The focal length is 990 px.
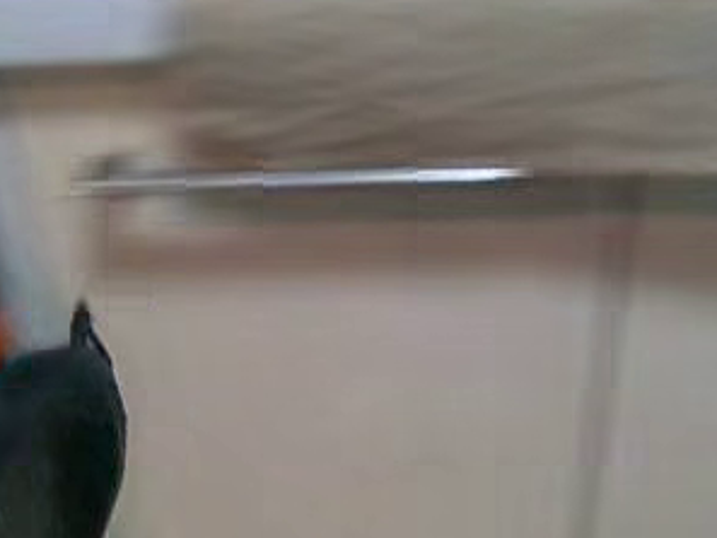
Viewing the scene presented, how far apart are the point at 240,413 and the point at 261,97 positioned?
0.633 ft

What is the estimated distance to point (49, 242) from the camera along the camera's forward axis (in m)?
0.46

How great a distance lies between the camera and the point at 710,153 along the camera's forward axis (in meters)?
0.39

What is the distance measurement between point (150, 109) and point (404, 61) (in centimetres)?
11.6

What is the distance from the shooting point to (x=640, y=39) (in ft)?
1.22

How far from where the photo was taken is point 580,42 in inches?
14.73

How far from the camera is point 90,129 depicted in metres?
0.43

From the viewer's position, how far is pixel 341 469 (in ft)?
1.77

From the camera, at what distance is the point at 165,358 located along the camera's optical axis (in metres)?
0.50

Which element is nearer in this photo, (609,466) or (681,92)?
(681,92)

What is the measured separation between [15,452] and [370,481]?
483 mm

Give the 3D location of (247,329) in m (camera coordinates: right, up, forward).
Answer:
(-0.055, -0.031, 0.488)

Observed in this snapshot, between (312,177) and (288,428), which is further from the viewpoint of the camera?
(288,428)

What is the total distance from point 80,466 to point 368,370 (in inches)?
16.33

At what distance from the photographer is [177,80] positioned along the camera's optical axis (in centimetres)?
39.1

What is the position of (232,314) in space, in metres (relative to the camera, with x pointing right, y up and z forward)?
(-0.062, -0.023, 0.484)

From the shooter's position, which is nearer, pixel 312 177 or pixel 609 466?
pixel 312 177

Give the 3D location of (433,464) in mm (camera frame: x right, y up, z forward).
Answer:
(41, -108, 537)

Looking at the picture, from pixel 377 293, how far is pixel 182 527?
198mm

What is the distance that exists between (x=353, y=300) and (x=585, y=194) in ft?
0.40

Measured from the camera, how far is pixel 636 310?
478mm
